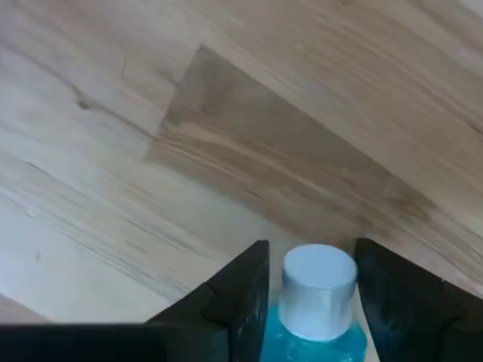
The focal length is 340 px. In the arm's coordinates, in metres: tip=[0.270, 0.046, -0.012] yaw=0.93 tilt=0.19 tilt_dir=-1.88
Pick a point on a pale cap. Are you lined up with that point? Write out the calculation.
Pale cap: at (316, 296)
Where the gripper would land: (316, 248)
Error right in the picture ≈ 0.002 m
Error up in the picture ≈ -0.004 m
Picture right, in the arm's axes = (cos(yaw), sin(yaw)) = (cos(0.93), sin(0.93)) = (0.598, 0.802)
Picture up, in the arm's axes = (-sin(yaw), cos(yaw)) = (-0.802, 0.598)
Move = error right × picture right + error up × picture up = 0.002 × (0.598, 0.802) + (-0.004) × (-0.802, 0.598) = (0.004, -0.001) m
Goal = tip + move = (0.270, 0.046) + (0.004, -0.001) = (0.274, 0.045) m
Distance to move = √(0.004² + (-0.001)²) = 0.004 m
Lined up (within 0.02 m)? 0.004 < 0.02, so yes
